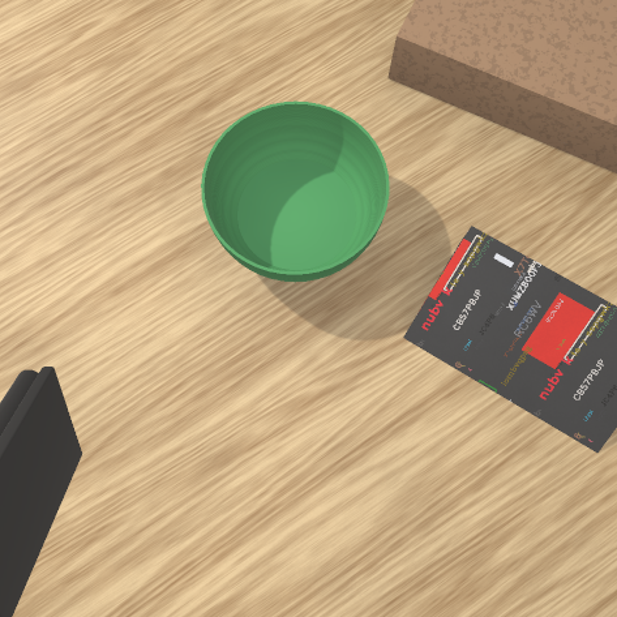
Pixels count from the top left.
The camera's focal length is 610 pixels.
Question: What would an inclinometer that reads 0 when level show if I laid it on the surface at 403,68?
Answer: Roughly 90°

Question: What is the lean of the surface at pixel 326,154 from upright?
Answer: Roughly 37°

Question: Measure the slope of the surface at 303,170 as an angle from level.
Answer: Roughly 0°

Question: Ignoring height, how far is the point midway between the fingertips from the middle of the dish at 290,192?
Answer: Roughly 3.9 inches

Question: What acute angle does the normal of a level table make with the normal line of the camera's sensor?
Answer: Roughly 14°

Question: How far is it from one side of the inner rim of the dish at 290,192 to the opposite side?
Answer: Roughly 2.8 inches

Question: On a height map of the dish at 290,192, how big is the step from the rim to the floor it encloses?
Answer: Roughly 1.1 inches

